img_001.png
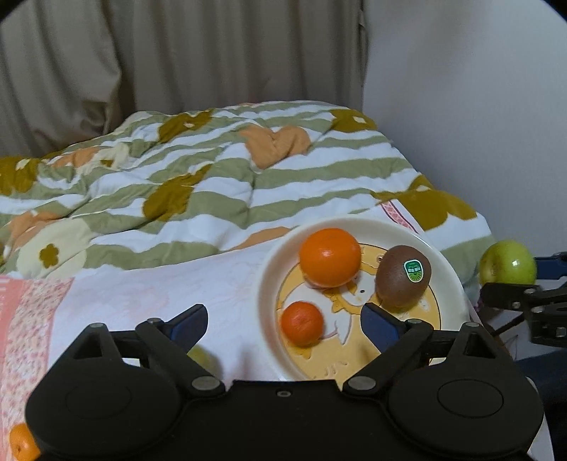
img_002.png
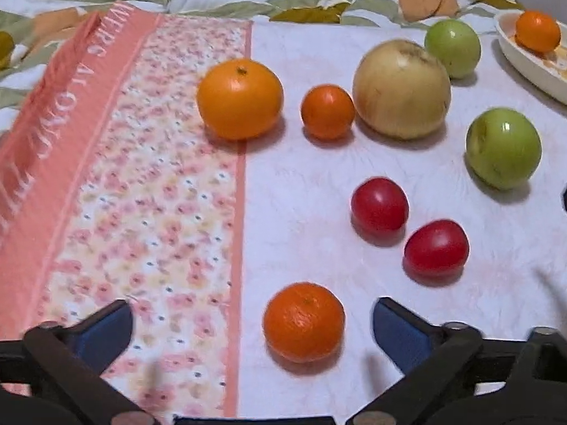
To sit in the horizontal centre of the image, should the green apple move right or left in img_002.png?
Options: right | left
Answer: left
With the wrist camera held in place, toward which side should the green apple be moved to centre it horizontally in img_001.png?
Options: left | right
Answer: left
